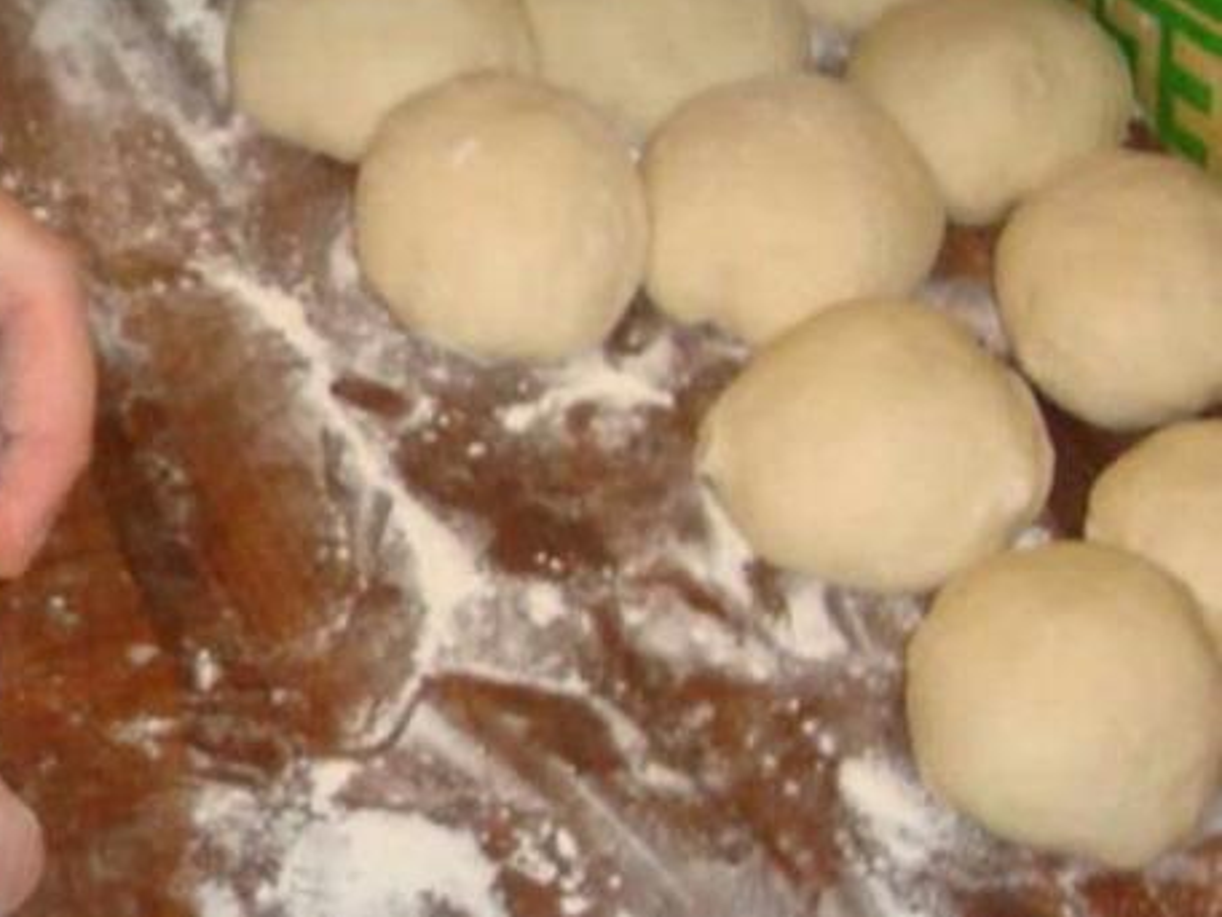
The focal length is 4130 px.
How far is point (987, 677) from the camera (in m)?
0.752
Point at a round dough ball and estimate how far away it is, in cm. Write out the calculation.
Pixel: (874, 446)
Edge pixels: (698, 441), (1051, 457)
Size in pixels = sqrt((1051 - 698)**2 + (457 - 441)**2) = 353 px
Real size ~ 6.7 cm
Depth = focal length * real size / size in pixels = 4130 * 6.7 / 353 = 78.4 cm
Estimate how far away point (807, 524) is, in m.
0.778
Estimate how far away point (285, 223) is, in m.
0.843
